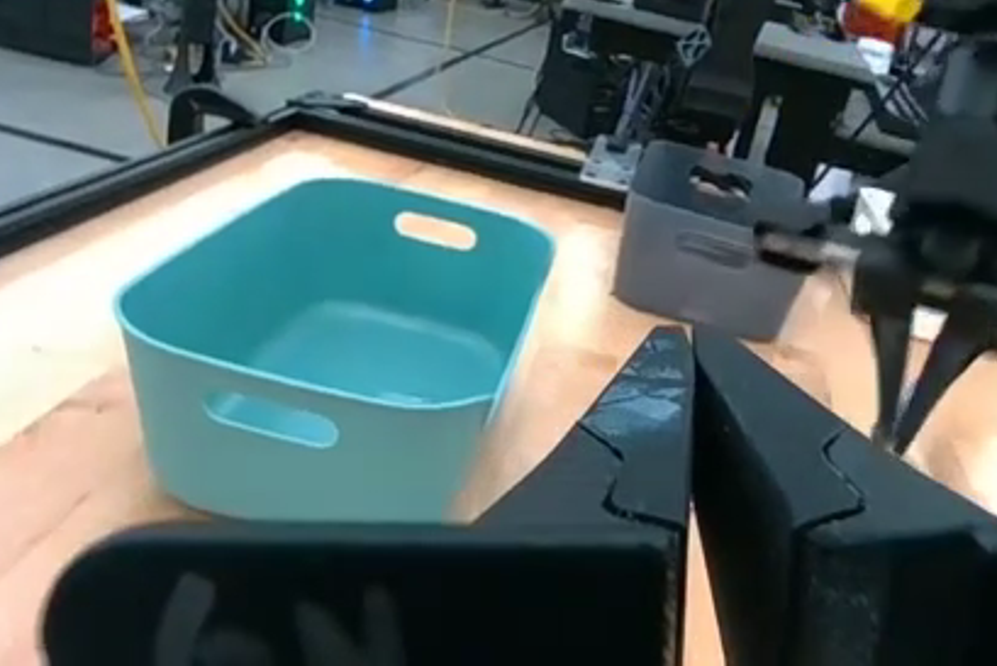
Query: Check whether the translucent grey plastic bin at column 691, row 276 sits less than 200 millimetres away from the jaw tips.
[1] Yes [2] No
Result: [2]
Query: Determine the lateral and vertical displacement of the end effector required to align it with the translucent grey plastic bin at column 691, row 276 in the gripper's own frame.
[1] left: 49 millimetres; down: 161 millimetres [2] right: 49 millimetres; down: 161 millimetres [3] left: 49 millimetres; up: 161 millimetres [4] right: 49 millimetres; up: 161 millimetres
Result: [2]
